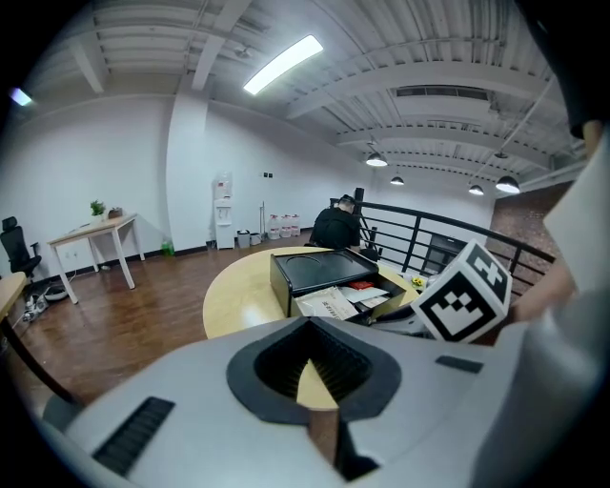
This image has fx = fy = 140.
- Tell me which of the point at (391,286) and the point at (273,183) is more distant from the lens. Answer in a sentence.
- The point at (273,183) is farther.
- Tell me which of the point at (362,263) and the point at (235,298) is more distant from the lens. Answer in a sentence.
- The point at (362,263) is farther.
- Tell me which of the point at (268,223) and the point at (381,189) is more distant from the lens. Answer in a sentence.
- The point at (381,189) is farther.
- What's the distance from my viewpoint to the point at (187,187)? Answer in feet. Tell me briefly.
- About 5.6 feet from the camera.
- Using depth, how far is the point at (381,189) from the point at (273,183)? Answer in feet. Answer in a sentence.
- It's about 15.3 feet.
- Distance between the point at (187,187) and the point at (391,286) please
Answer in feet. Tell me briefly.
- Best guess: 8.6 feet.
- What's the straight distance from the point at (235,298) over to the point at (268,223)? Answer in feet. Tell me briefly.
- 9.5 feet
